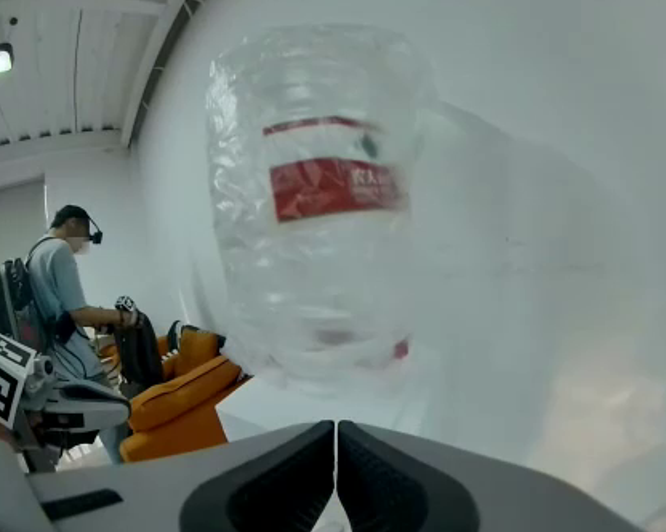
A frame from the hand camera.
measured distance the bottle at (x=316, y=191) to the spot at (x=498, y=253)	329mm
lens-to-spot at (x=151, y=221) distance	1964mm
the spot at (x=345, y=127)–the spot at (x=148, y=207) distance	2533mm
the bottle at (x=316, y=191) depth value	234mm
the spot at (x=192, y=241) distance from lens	1285mm
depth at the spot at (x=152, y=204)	1838mm
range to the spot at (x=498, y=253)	367mm
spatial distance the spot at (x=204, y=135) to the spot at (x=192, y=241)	572mm
